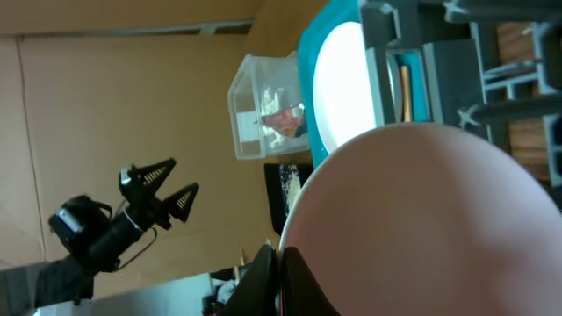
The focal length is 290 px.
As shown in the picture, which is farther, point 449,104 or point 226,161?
point 226,161

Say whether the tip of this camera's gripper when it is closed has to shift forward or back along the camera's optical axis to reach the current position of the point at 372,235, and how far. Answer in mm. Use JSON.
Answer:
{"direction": "forward", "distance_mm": 29}

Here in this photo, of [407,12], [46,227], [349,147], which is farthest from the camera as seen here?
[46,227]

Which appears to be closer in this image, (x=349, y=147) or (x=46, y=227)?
(x=349, y=147)

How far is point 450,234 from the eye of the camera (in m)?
0.126

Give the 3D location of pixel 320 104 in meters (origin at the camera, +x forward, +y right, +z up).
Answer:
(0.439, 0.065, 0.080)

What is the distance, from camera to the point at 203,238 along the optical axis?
97.1cm

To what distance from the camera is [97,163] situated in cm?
87.5

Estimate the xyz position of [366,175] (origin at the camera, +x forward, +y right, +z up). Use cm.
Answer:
(11.8, 3.6, -0.8)

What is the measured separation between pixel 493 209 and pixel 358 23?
0.265 m

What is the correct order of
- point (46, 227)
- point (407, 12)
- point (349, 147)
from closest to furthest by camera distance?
point (349, 147)
point (407, 12)
point (46, 227)

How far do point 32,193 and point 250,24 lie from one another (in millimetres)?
831

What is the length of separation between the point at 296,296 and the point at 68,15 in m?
0.950

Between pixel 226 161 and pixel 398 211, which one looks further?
pixel 226 161

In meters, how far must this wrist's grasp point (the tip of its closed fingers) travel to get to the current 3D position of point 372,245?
0.051

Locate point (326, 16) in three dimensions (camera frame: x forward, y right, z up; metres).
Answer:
(0.407, 0.069, 0.202)

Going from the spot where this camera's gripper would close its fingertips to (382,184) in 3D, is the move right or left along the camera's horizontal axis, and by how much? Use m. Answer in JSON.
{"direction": "right", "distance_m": 0.044}

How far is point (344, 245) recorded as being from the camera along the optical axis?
0.119 m

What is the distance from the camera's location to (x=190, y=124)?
95.9 centimetres

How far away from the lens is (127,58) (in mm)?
887

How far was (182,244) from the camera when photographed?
0.948 metres

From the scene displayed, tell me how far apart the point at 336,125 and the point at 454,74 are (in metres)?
0.227

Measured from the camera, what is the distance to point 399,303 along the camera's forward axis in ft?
0.405

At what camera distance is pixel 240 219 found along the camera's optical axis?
1013mm

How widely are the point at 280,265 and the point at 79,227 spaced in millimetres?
514

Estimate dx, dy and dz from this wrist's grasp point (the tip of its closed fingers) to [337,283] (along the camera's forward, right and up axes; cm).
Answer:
(2.1, 2.4, -1.7)

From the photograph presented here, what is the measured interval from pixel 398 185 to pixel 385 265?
1.42 inches
